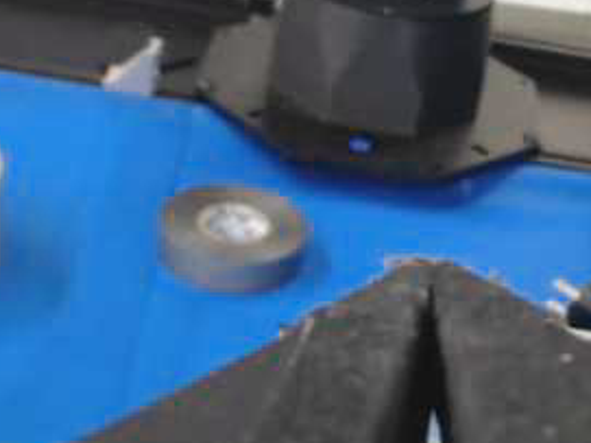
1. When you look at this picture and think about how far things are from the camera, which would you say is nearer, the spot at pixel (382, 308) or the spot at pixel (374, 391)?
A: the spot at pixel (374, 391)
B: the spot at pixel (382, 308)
A
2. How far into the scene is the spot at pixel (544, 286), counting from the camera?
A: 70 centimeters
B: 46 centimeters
A
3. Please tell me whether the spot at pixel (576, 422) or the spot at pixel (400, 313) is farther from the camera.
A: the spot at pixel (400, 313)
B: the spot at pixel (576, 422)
A
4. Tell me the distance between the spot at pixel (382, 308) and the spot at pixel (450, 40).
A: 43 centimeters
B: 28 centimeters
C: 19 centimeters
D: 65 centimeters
D
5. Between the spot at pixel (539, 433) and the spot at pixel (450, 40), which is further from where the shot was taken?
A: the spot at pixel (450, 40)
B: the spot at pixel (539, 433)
A
